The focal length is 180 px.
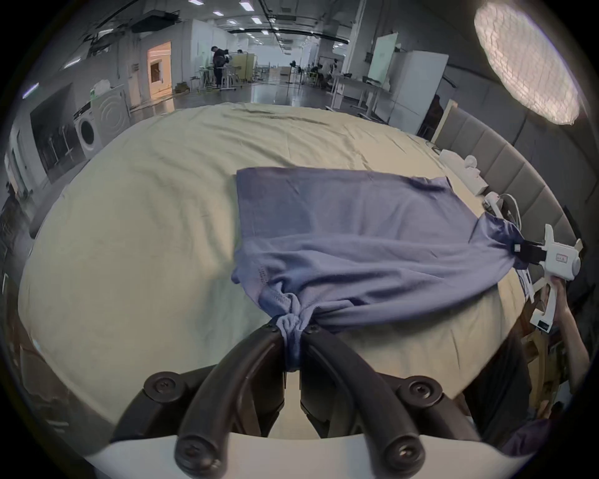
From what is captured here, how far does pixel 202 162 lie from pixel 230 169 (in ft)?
0.242

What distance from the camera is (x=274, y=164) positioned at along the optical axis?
0.321 meters

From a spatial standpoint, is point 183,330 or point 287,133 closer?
point 183,330

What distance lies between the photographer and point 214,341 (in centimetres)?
14.2

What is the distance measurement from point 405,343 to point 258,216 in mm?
245

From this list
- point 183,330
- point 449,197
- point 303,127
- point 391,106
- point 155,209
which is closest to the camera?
point 183,330

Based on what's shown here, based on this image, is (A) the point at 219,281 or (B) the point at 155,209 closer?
(A) the point at 219,281

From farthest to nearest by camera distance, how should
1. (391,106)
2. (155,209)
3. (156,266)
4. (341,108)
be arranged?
(341,108)
(391,106)
(155,209)
(156,266)

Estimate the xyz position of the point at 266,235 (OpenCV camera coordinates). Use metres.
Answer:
(-0.040, -0.006, 0.212)

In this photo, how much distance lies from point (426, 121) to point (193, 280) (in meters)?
3.205

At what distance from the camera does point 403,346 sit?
6.31 inches

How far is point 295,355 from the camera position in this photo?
0.082 meters

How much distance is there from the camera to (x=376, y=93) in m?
2.423

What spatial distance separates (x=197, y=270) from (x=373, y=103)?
13.706ft

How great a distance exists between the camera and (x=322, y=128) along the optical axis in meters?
0.515

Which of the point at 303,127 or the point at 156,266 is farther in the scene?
the point at 303,127

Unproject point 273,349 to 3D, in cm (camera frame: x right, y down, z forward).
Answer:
(-1.2, 5.1, 7.2)

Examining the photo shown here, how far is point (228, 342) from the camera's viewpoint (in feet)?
0.473

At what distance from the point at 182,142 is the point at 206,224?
1.069ft

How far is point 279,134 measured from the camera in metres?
0.425

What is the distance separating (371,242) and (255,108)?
0.731m

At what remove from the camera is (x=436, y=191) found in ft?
1.228

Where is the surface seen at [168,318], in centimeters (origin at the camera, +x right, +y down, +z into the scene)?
(-14.0, 8.3, 14.3)
